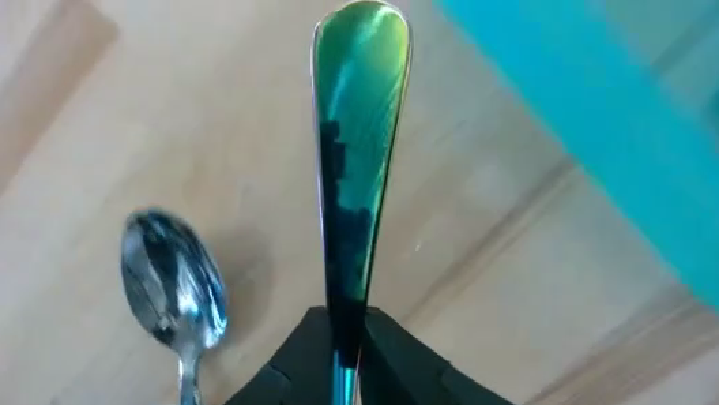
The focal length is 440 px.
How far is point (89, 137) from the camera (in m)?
0.160
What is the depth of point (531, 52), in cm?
14.0
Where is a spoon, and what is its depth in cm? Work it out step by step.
Location: (172, 281)
Edge pixels: (143, 325), (223, 287)
Size in the image = sqrt((223 - 143)^2 + (325 - 287)^2) = 89 px
Real size: about 3.1 cm
Distance from the camera = focal length * real size / size in the image = 440 * 3.1 / 89 = 15.3 cm
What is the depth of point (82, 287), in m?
0.173
